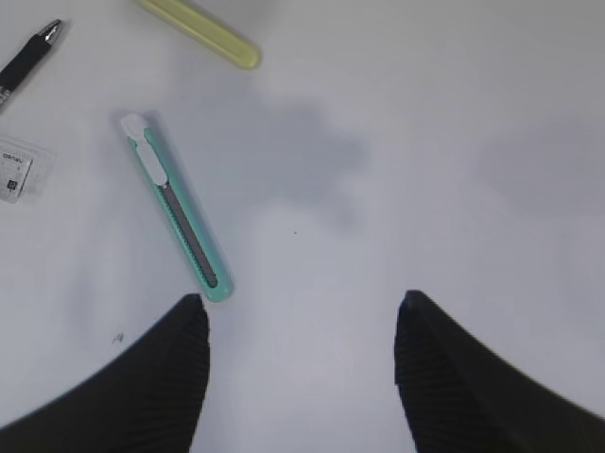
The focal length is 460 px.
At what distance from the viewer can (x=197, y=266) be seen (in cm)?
29.0

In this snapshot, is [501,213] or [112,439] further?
[501,213]

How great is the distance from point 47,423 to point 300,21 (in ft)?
0.94

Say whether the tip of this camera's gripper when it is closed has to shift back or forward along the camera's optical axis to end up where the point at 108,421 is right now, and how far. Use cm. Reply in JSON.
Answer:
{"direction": "back", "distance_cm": 5.5}

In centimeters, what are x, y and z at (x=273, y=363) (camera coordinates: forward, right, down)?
(29.7, -1.9, 10.0)

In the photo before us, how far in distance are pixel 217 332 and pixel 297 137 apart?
136mm

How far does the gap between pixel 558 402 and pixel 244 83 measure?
26.8cm

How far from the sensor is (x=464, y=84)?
0.31m

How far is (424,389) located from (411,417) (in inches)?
0.54

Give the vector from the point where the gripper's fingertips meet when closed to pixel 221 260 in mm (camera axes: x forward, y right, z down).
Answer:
(177, -52, 9)

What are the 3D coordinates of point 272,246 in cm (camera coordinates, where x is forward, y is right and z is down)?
(30.0, -2.0, 2.5)

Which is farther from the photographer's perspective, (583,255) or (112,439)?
(583,255)

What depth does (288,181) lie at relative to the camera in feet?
0.99

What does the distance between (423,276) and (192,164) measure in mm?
166

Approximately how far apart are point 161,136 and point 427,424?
0.825 feet

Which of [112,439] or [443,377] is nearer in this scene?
[112,439]

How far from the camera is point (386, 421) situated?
0.30 m

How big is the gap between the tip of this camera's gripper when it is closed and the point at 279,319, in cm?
18.4

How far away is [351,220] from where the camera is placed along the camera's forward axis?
0.991 ft

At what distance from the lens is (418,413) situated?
10.1 centimetres

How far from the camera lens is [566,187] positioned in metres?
0.31

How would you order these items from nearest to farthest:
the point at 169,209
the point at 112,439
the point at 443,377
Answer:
the point at 112,439 < the point at 443,377 < the point at 169,209

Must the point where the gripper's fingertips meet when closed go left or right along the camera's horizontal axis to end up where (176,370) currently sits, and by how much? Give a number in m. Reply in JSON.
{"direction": "left", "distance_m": 0.024}

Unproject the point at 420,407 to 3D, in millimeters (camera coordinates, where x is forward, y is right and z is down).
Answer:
(100, 25, 43)

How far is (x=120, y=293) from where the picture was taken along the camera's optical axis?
295 mm

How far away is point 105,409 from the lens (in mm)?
69

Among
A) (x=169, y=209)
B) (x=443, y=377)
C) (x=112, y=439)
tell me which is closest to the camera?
(x=112, y=439)
